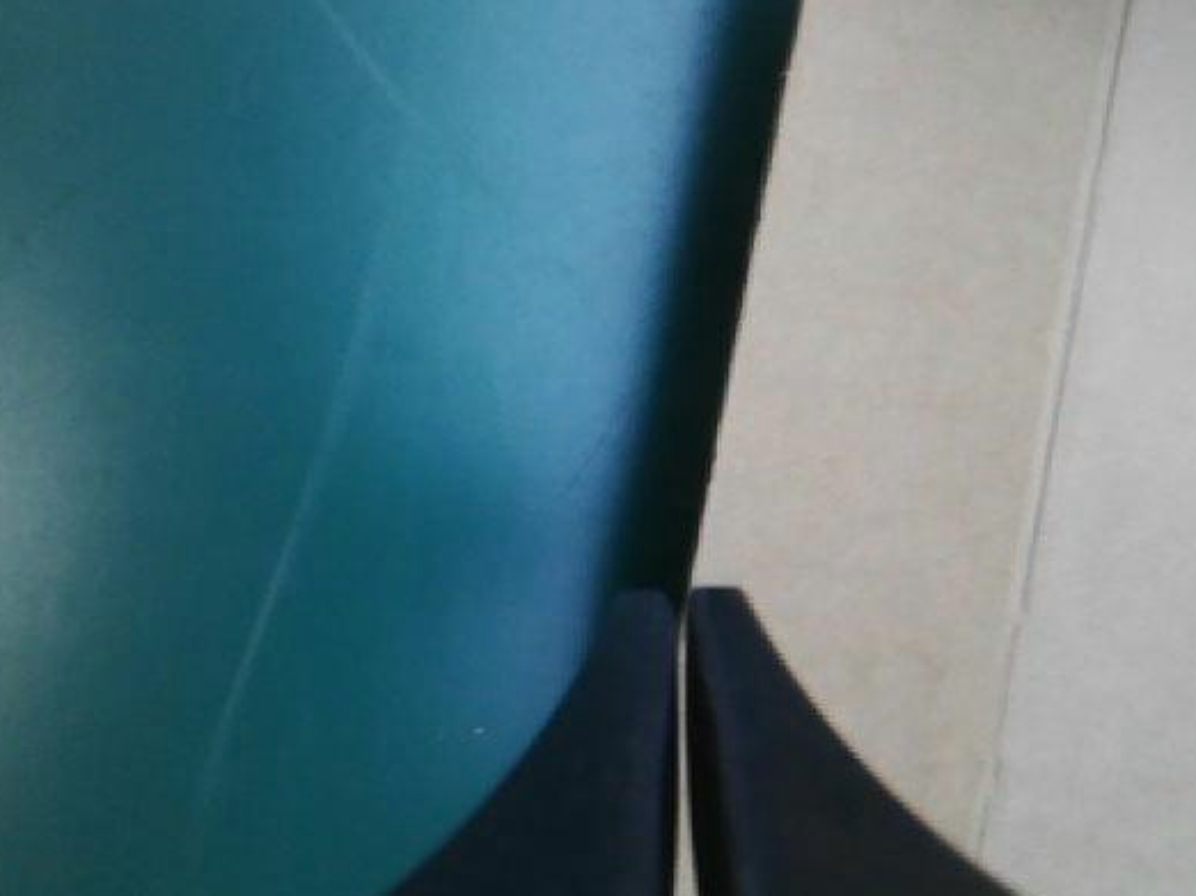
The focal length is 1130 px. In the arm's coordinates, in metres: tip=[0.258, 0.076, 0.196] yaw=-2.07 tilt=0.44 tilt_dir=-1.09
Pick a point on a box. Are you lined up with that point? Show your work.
Box: pixel (1094, 390)
Spot straight below the gripper: (533, 528)
Offset right in the picture: about 0.133 m
Offset up in the picture: about 0.025 m
Picture right, in the arm's axes = (cos(yaw), sin(yaw)) = (cos(-2.07), sin(-2.07)) = (-0.479, -0.878)
Picture up, in the arm's axes = (-sin(yaw), cos(yaw)) = (0.878, -0.479)
Move = offset right * picture right + offset up * picture up = 0.133 * (-0.479, -0.878) + 0.025 * (0.878, -0.479) = (-0.042, -0.129) m
New position = tip + move = (0.258, 0.076) + (-0.042, -0.129) = (0.216, -0.053) m
Distance to move = sqrt((-0.042)^2 + (-0.129)^2) = 0.136 m
Lined up (within 0.02 m)? 0.136 >= 0.02, so no
